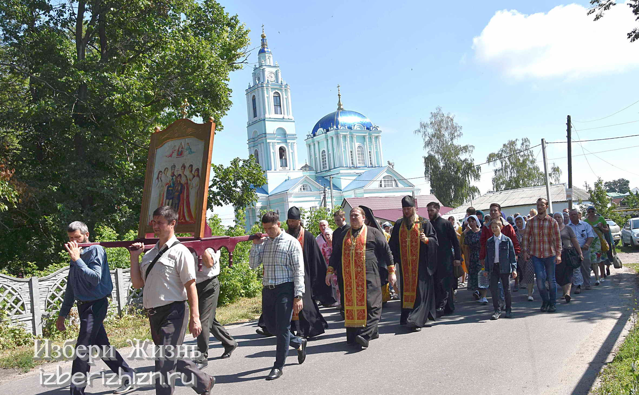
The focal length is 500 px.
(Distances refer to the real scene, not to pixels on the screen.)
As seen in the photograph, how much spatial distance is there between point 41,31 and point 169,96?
164 inches

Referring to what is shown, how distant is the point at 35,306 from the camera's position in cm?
803

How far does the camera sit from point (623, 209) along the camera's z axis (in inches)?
1871

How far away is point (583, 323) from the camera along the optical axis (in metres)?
7.15

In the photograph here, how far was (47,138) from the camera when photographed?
50.4ft

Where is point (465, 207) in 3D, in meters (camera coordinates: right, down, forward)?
(13.86, 0.91, 47.50)

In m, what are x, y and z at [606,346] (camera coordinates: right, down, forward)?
(3.37, 1.75, 5.87)

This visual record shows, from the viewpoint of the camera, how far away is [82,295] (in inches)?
190

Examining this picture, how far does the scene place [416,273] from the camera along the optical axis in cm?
772

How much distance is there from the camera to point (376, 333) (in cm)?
703

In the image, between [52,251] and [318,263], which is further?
[52,251]

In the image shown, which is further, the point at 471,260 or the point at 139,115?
the point at 139,115

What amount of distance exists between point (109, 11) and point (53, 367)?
12243mm

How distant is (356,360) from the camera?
597 cm

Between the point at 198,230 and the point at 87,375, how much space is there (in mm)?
1761

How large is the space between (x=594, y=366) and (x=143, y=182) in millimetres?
13808

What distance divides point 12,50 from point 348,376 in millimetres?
14775

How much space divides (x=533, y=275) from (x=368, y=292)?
4378 millimetres

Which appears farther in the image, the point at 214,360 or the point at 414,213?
the point at 414,213

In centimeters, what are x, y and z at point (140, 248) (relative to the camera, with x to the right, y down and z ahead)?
(-154, 44, 429)

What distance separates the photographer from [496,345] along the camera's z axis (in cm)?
622

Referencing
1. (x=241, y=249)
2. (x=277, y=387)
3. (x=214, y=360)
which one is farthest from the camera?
(x=241, y=249)

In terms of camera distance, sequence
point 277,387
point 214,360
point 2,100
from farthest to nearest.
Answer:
point 2,100
point 214,360
point 277,387
